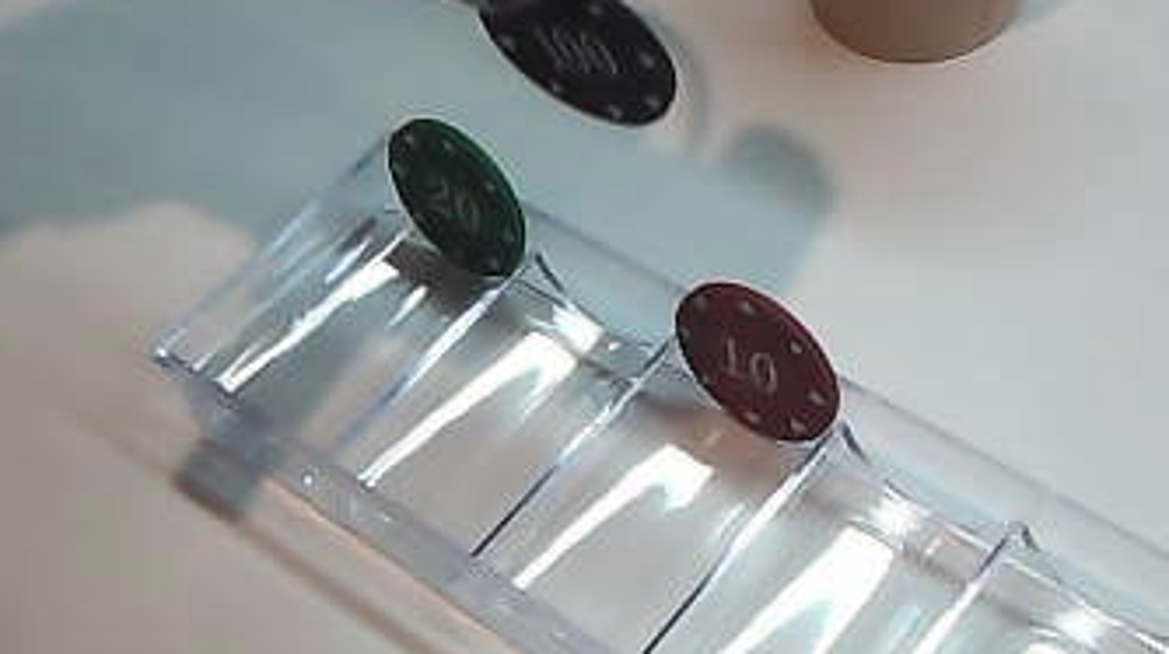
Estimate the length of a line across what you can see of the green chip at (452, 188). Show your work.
Physical size: about 3.8 cm
Endpoints: (408, 122), (507, 271)
Size in pixels = sqrt((507 - 408)^2 + (271 - 122)^2) = 179 px
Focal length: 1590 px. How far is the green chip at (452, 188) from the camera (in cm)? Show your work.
Distance from the camera = focal length * physical size / size in pixels = 1590 * 3.8 / 179 = 33.8 cm
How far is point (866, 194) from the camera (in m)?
0.363
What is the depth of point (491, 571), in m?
0.321
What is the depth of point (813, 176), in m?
0.368
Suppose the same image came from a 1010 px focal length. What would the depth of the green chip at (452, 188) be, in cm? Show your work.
Distance from the camera = focal length * physical size / size in pixels = 1010 * 3.8 / 179 = 21.4 cm
